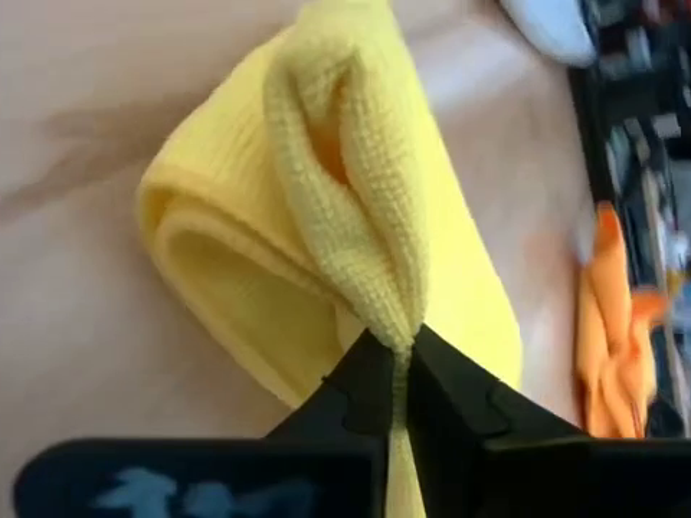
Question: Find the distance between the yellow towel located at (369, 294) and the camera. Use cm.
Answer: Around 9.0 cm

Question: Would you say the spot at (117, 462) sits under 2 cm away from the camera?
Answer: No

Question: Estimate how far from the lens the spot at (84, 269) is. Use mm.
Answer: Around 120 mm

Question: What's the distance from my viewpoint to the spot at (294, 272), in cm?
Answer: Around 10.0 cm

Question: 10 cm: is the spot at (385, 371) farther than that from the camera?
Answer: No

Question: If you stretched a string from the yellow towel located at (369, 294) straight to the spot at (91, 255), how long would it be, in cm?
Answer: Around 7.8 cm

